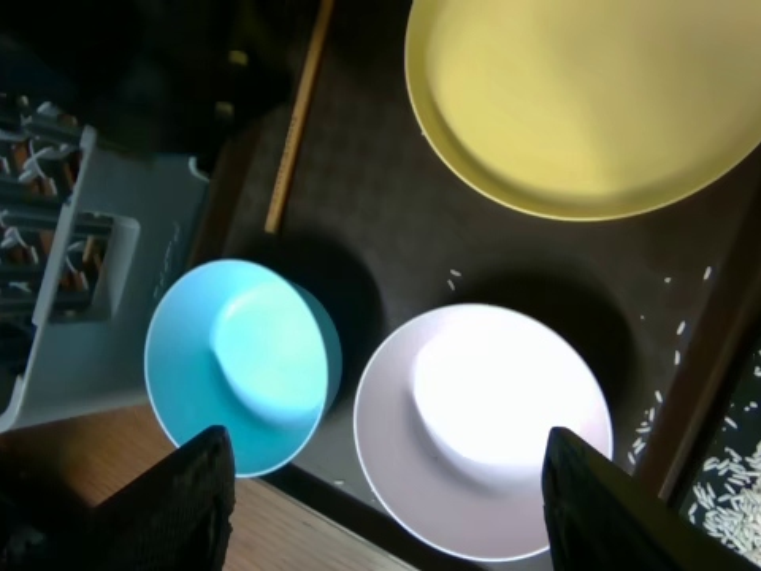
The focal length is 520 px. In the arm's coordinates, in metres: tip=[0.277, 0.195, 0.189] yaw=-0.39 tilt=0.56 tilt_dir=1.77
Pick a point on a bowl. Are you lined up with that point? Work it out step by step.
Bowl: pixel (476, 379)
Going straight down, the gripper lands at: (499, 360)
Error right in the image ≈ -0.012 m
Error up in the image ≈ -0.010 m
Image right, in the arm's axes = (cos(yaw), sin(yaw)) = (cos(-0.39), sin(-0.39)) = (0.925, -0.380)
Image up, in the arm's axes = (-sin(yaw), cos(yaw)) = (0.380, 0.925)
Move = error right × image right + error up × image up = -0.012 × (0.925, -0.380) + (-0.010) × (0.380, 0.925) = (-0.015, -0.005) m
Goal = tip + move = (0.277, 0.195) + (-0.015, -0.005) = (0.262, 0.190) m
Length of the move = √((-0.015)² + (-0.005)²) = 0.016 m
Lined up (within 0.02 m)? 0.016 < 0.02, so yes
